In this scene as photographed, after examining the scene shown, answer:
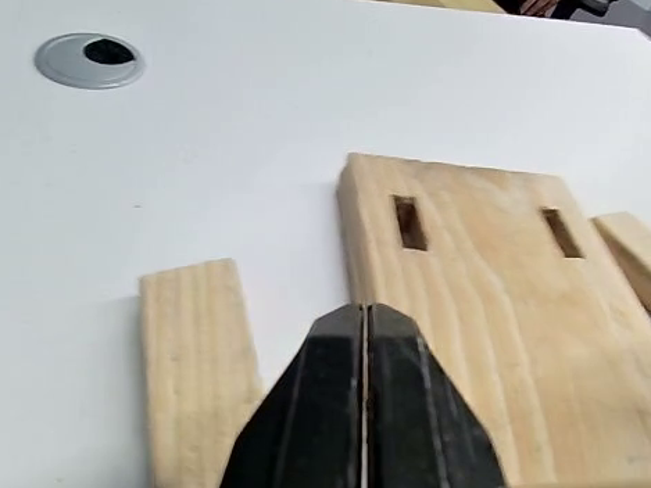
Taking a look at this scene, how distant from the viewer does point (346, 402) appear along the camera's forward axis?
2.44 inches

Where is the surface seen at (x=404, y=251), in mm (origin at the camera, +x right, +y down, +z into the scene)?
(36, 4, 187)

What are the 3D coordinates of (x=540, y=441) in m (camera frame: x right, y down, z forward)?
(0.075, 0.069, 0.138)

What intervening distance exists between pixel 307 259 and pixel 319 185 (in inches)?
2.20

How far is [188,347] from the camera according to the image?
147 millimetres

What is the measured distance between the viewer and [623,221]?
0.243m

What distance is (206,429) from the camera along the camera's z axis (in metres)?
0.129

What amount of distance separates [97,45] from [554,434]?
329 mm

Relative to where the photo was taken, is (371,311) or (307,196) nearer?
(371,311)

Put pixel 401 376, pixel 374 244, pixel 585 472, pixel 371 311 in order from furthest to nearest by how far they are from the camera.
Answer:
pixel 374 244, pixel 585 472, pixel 371 311, pixel 401 376

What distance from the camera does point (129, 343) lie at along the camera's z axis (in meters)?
0.159

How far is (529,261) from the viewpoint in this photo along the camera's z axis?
0.650ft

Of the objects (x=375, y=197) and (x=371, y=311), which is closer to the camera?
(x=371, y=311)

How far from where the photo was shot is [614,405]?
152 mm

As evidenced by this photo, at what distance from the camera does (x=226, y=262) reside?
0.177m

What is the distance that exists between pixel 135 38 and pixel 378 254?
0.235 meters

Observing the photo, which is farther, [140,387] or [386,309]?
[140,387]

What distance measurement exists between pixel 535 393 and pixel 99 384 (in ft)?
0.515

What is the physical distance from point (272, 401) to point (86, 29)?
318 millimetres

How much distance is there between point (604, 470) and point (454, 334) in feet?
0.222

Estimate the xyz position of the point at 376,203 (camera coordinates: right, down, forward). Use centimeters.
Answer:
(2.5, -2.0, 20.5)

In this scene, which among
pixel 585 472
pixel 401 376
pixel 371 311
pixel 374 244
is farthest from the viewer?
pixel 374 244

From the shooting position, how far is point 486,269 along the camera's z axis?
0.189 metres
